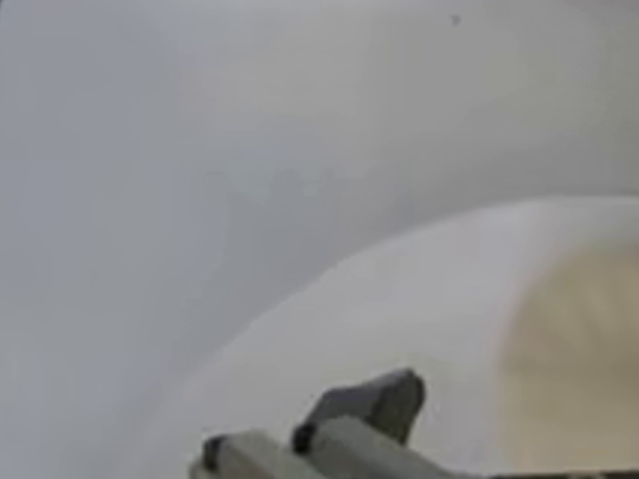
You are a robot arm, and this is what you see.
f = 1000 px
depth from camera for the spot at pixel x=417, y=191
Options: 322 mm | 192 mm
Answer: 322 mm
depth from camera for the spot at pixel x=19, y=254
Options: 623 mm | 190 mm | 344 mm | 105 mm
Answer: 344 mm
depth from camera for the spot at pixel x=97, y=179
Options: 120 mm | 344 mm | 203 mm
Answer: 344 mm
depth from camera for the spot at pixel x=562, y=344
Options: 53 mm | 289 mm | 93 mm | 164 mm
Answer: 289 mm
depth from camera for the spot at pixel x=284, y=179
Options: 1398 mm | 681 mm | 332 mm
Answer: 332 mm
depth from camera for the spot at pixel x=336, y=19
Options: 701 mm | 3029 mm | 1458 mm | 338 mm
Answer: 338 mm
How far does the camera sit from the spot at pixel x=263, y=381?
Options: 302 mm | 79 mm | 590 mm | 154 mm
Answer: 302 mm
